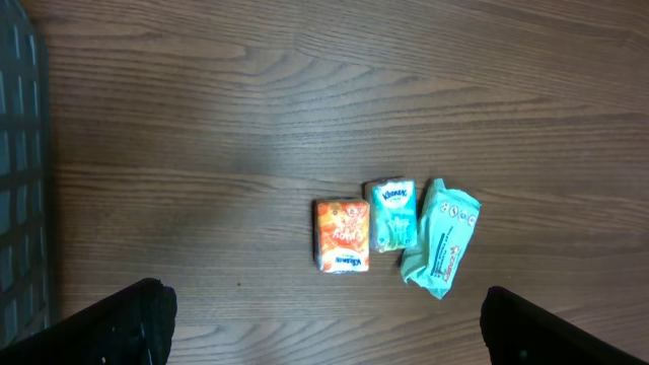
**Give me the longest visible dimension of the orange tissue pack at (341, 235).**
Tip to tip, the orange tissue pack at (341, 235) measures about 7.7 cm.

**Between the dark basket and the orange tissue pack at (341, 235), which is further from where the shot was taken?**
Depth comparison of the orange tissue pack at (341, 235) and the dark basket: the farther is the orange tissue pack.

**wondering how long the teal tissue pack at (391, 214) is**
The object referred to as the teal tissue pack at (391, 214) is roughly 7.8 cm long.

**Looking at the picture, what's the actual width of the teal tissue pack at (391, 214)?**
For the teal tissue pack at (391, 214), the width is 5.0 cm.

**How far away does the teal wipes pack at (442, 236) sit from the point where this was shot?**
The teal wipes pack at (442, 236) has a depth from the camera of 36.9 cm.

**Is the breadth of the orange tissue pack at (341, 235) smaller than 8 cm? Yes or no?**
yes

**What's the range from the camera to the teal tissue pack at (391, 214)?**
Along the camera's viewing axis, the teal tissue pack at (391, 214) is 34.2 cm out.

